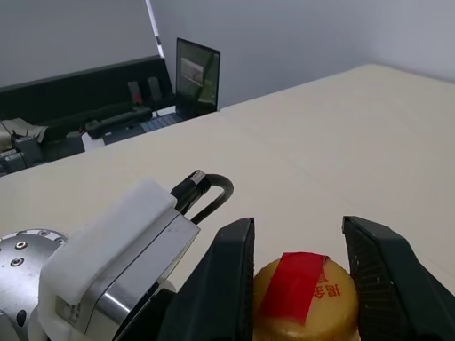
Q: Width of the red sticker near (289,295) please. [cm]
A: 1.1 centimeters
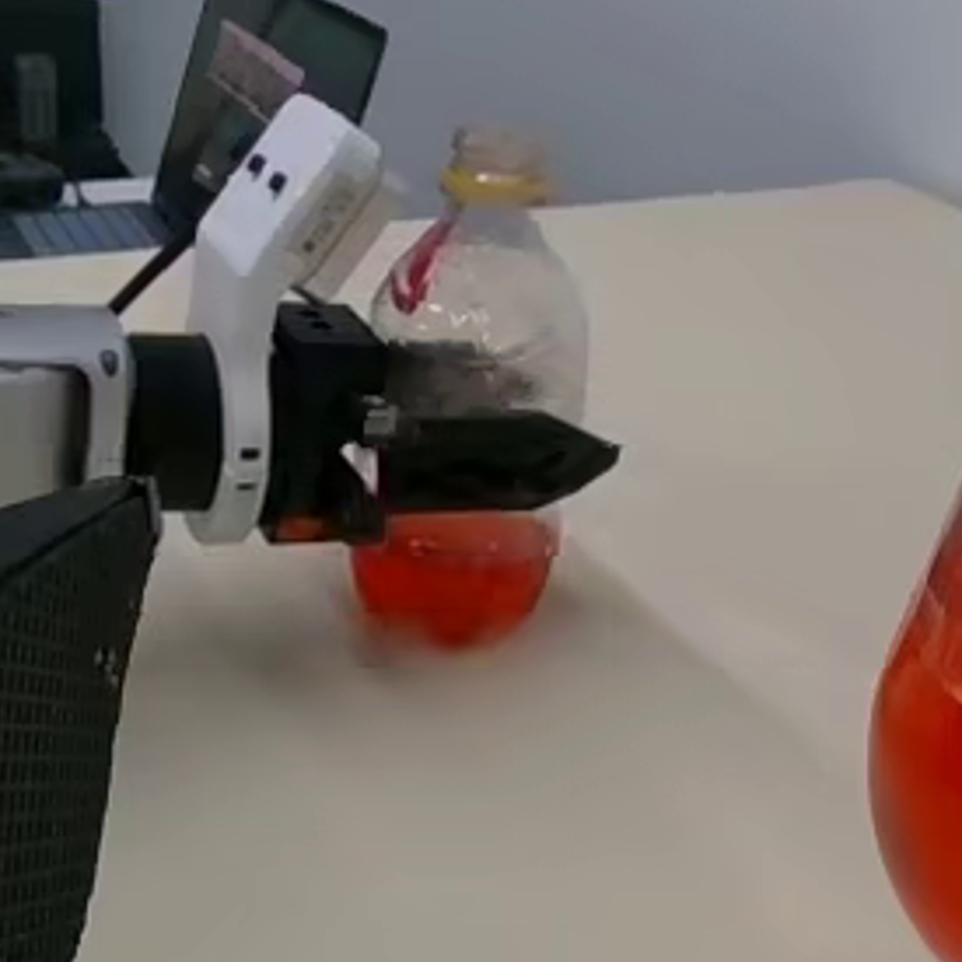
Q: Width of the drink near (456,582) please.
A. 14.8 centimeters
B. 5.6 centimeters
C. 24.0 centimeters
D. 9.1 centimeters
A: B
